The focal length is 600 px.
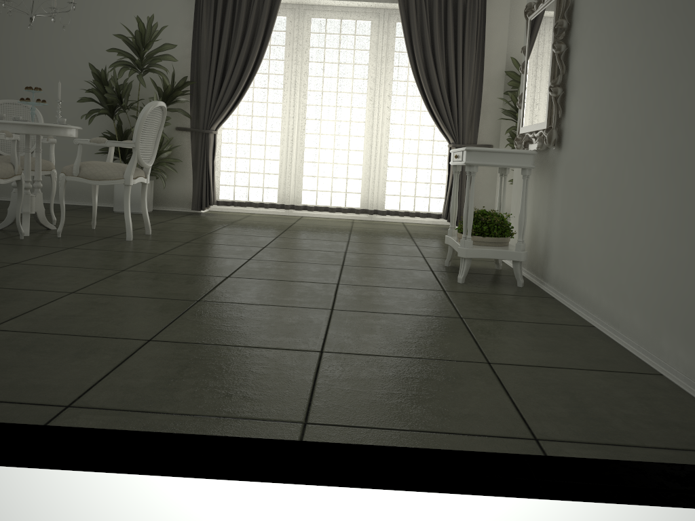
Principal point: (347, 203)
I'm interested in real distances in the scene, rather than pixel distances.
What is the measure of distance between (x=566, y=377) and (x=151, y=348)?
140 cm

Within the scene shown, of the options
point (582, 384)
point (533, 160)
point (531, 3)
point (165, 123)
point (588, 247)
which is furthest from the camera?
point (165, 123)

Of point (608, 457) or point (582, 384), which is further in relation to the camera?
point (582, 384)

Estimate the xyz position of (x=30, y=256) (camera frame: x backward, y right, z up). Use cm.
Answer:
(-361, -191, -31)

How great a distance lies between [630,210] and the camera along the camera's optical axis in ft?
8.13

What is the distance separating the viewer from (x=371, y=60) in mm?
6787

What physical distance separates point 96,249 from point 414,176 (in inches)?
149

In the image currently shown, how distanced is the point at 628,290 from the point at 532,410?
3.30ft

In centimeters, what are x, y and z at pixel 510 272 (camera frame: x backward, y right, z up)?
(-403, 109, -46)

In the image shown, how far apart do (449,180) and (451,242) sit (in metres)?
2.64

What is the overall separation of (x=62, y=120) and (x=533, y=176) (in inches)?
138

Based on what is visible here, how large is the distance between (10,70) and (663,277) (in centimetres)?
720

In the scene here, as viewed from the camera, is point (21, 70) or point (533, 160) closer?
point (533, 160)

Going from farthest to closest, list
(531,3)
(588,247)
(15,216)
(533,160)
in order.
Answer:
(15,216) > (531,3) > (533,160) > (588,247)

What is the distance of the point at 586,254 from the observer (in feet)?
9.60

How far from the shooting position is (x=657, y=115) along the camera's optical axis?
2294 mm

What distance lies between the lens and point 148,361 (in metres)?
1.91

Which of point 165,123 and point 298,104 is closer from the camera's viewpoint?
point 165,123

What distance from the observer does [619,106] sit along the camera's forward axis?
2648mm

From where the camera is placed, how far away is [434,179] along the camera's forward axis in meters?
6.86

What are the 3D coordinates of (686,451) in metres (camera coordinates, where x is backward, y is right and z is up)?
(-1.49, 0.85, -0.62)

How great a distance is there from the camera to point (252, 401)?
5.41 ft

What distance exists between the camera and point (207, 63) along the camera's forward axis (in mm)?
6637
